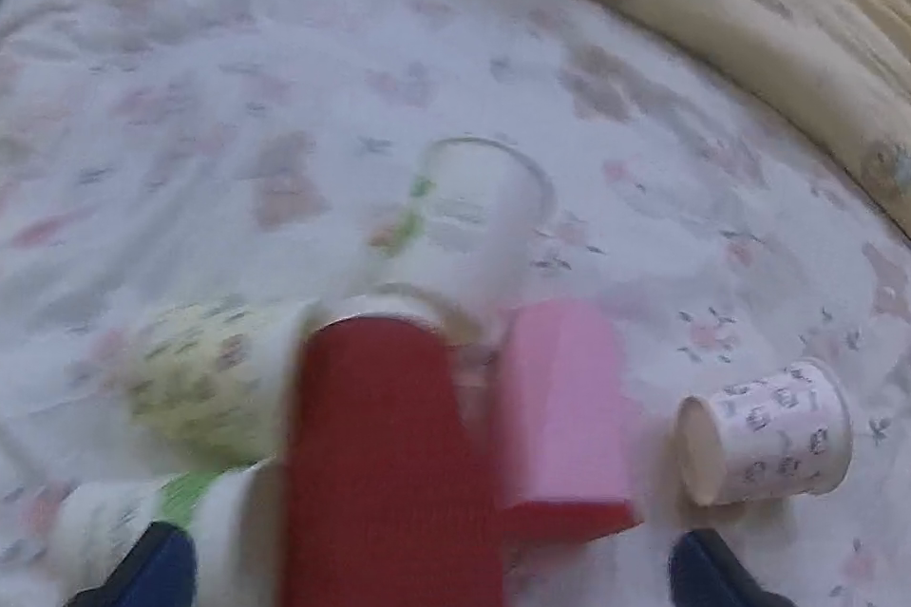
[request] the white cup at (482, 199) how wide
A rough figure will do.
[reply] 6 cm.
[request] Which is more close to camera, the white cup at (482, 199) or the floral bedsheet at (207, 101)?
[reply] The white cup.
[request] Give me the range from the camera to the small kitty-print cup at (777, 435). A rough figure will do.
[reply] 22 cm.
